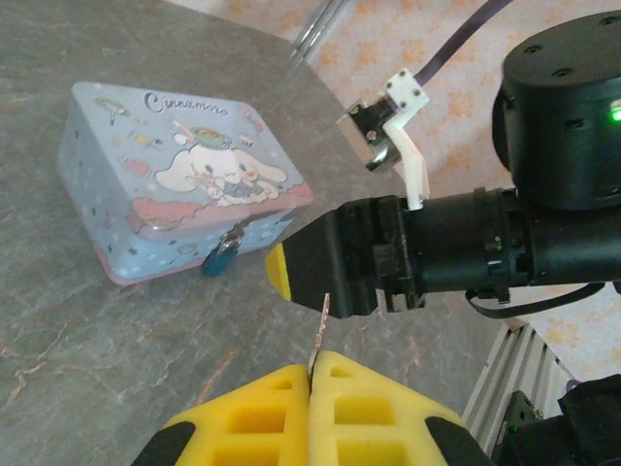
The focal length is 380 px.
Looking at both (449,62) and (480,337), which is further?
(449,62)

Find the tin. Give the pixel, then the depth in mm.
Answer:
(147, 194), 238 mm

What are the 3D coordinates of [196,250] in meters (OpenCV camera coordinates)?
(-0.084, 0.013, 0.292)

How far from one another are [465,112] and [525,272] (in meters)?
0.584

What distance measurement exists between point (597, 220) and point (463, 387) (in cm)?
34.3

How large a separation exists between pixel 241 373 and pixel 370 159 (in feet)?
0.605

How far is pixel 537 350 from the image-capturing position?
0.641 m

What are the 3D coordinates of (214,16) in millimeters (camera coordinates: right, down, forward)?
(-158, -377, 659)

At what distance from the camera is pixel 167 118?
0.962 feet

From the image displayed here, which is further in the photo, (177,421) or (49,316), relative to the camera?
(49,316)

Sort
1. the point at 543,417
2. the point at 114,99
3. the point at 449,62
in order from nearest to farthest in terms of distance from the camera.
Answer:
the point at 114,99 → the point at 543,417 → the point at 449,62

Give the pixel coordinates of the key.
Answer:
(322, 318)

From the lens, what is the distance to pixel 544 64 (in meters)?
0.146

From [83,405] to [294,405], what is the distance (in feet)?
0.670

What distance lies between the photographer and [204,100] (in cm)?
33.9

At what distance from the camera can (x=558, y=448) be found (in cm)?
38.6

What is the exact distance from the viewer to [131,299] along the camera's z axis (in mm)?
271

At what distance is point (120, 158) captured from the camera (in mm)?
242

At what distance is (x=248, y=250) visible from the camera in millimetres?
365
